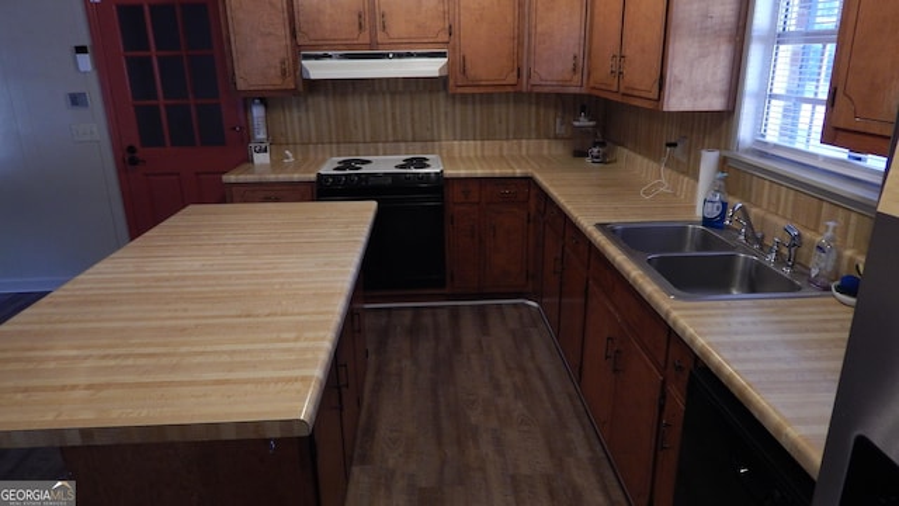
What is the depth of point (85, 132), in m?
4.004
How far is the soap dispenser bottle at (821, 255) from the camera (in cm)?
171.3
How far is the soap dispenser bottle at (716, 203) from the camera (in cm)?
227.5
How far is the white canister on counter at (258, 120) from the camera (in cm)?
388.1
